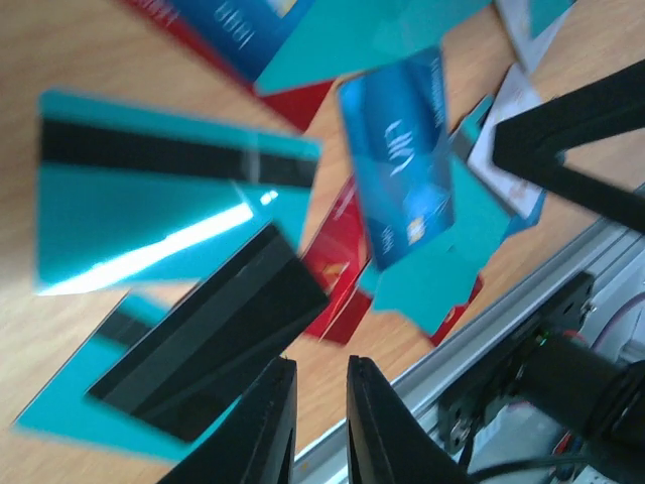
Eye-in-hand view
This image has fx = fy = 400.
To stack the blue VIP card at <393, 105> on top of the teal card marked VIP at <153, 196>, which way across the picture must the blue VIP card at <393, 105> be moved, right or left?

Left

A sideways reach starts at the teal card marked VIP and ends at the blue VIP card at <393, 105>. Which image direction is that, right or left?

Right

Sliding a ruler held flat across the picture from its bottom edge upward, which of the teal card marked VIP or the blue VIP card at <393, 105> does the ruler reach first?

The teal card marked VIP

